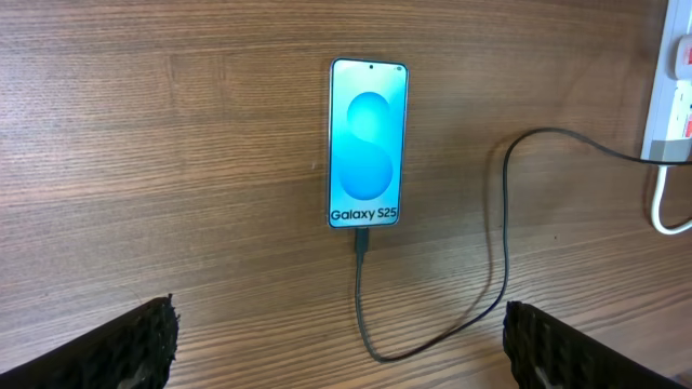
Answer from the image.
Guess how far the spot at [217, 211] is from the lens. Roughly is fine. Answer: Approximately 0.29 m
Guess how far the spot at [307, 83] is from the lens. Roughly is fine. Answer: Approximately 0.29 m
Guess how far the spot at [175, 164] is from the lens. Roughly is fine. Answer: Approximately 0.27 m
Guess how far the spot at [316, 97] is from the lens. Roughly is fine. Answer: Approximately 0.29 m
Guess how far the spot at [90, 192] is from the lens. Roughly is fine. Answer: Approximately 0.26 m
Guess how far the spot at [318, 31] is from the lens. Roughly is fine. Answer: Approximately 0.28 m
